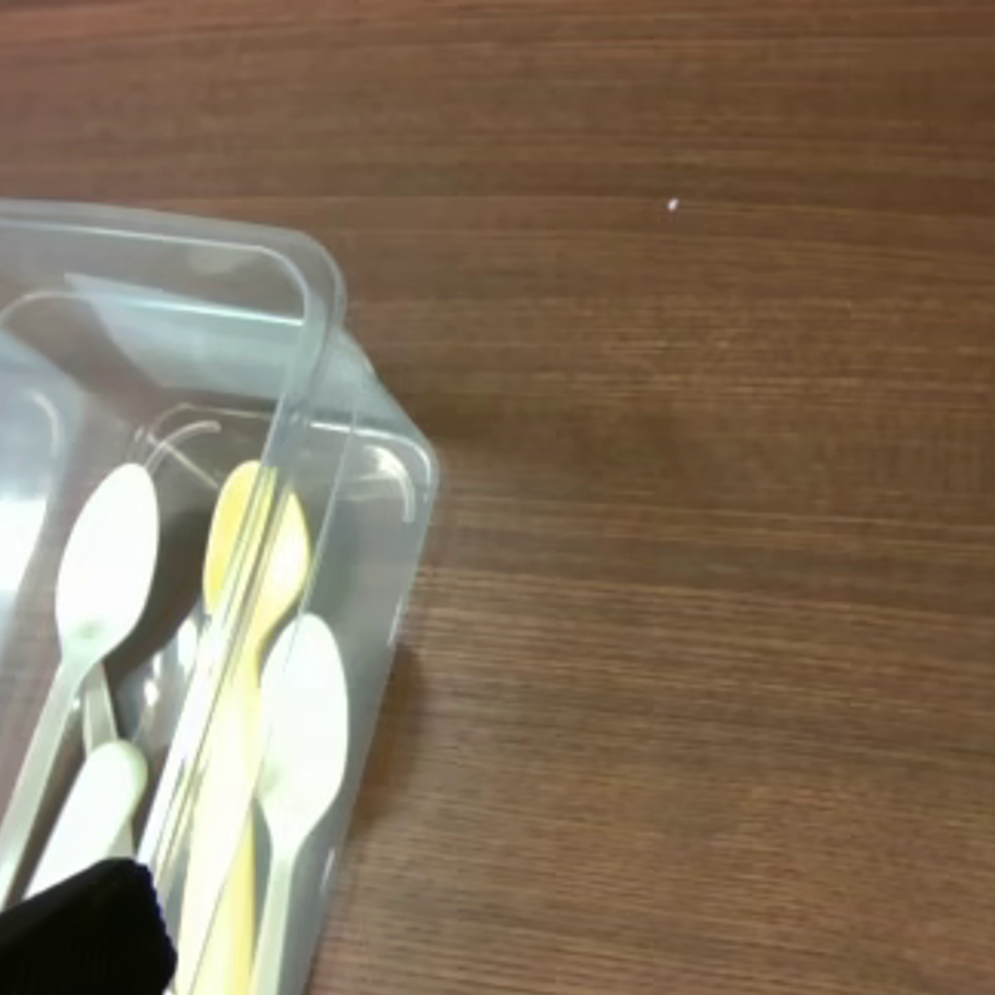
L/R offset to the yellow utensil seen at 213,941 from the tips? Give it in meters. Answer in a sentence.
The left/right displacement of the yellow utensil seen at 213,941 relative to the tool tip is 0.120 m left.
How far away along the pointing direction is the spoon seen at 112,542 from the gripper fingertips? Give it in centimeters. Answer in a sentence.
Moving straight along its axis, the tool tip reaches the level of the spoon seen at 112,542 after 20.3 cm.
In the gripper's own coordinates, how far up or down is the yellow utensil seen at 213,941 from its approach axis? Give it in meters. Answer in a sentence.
The gripper's vertical error to the yellow utensil seen at 213,941, expressed in its own frame, is 0.142 m down.
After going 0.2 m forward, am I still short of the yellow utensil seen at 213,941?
no
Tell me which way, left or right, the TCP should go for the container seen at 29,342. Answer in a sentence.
Compared with the jaws, the container seen at 29,342 is off to the left.
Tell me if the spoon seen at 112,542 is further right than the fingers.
no
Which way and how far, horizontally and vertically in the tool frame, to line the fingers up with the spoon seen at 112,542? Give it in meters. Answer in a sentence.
To center the spoon seen at 112,542 on the tool axis, the gripper moves 0.164 m left and 0.052 m down.
